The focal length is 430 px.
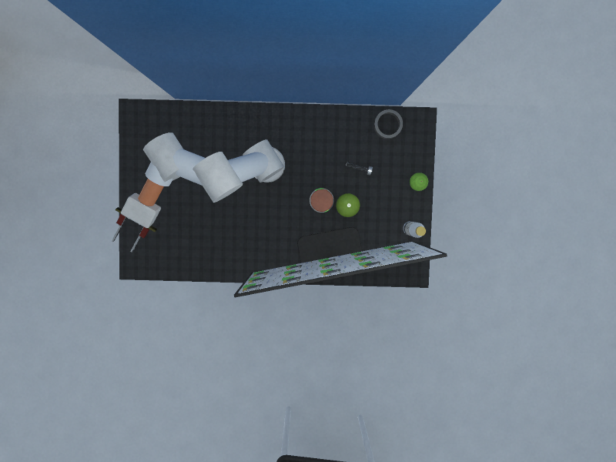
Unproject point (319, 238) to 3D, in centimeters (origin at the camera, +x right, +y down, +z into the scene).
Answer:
(4.2, 2.6, 149.5)

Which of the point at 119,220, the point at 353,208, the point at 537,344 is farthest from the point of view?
the point at 537,344

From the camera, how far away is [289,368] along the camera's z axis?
2.22 metres

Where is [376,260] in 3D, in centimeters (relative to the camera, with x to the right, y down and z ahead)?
(19.1, 8.2, 118.3)

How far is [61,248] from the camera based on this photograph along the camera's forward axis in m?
2.17

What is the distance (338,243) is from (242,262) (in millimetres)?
347

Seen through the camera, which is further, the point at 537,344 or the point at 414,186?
the point at 537,344

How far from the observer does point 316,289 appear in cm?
218.8

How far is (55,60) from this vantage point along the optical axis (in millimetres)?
2108

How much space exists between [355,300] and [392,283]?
2.292ft

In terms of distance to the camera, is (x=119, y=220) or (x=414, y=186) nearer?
(x=119, y=220)

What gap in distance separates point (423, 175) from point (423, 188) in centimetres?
4.1

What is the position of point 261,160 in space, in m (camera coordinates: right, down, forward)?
(-0.139, -0.211, 1.274)

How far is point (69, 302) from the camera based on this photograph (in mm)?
2192

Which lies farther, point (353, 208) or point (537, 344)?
point (537, 344)

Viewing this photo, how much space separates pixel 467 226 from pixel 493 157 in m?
0.37

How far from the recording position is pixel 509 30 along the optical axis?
2.10m

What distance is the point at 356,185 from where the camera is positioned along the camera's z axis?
1493 millimetres

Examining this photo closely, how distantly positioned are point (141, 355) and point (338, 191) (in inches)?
56.66

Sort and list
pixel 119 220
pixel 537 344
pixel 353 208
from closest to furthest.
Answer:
pixel 119 220 → pixel 353 208 → pixel 537 344

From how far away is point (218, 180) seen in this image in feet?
3.57

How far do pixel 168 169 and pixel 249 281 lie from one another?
0.39 meters

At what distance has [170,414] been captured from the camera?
223.3cm
